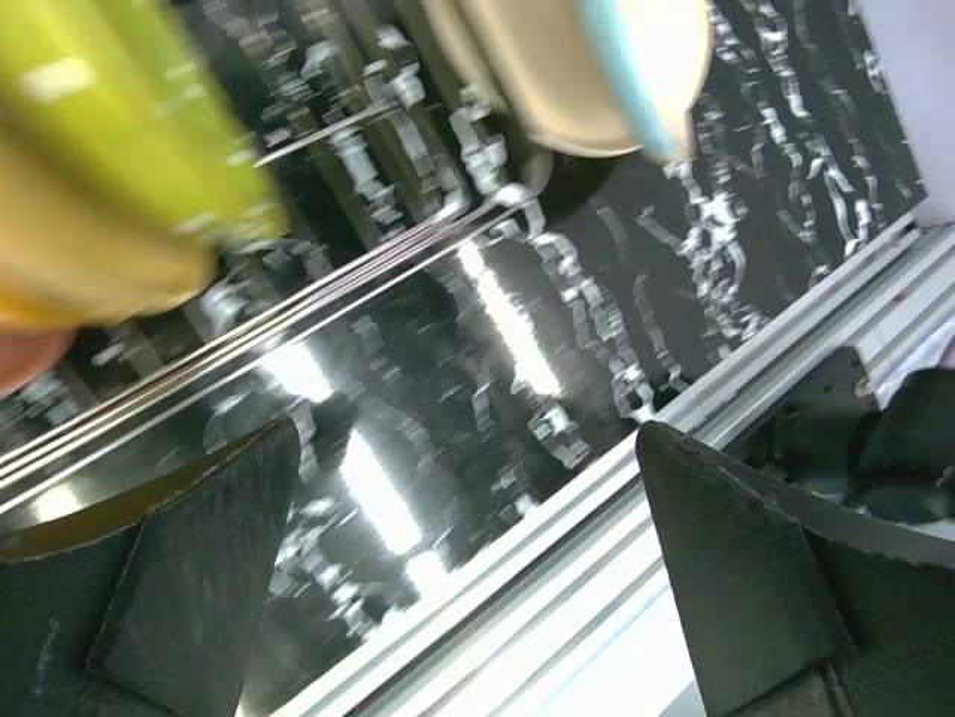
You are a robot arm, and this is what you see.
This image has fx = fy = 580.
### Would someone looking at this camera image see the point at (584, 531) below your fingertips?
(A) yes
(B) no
A

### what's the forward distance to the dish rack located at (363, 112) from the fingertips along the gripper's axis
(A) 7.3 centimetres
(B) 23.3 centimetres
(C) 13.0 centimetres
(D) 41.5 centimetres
B

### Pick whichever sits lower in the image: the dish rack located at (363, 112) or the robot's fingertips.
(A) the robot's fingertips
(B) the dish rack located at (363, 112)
A

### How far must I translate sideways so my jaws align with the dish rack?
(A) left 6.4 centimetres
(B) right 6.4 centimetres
A

